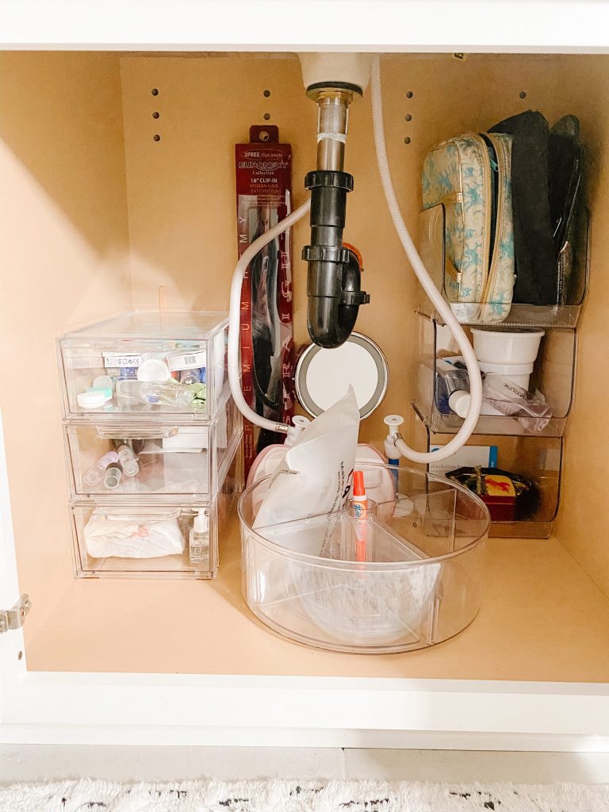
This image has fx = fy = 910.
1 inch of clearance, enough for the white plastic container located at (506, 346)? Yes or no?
no
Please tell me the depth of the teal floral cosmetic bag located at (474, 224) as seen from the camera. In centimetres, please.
110.6 centimetres
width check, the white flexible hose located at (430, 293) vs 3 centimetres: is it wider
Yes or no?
no
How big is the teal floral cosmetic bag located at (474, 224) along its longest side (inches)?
9.2 inches
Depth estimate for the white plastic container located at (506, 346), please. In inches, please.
46.3 inches
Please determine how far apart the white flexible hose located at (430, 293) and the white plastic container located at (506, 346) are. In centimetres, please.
13.9 centimetres
